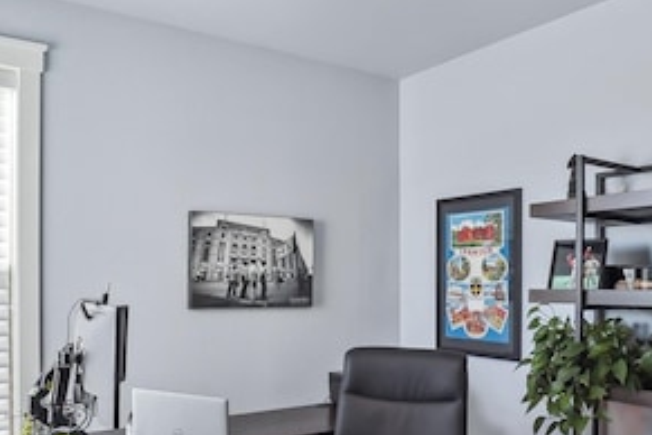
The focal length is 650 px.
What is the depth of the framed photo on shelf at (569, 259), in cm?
285.7
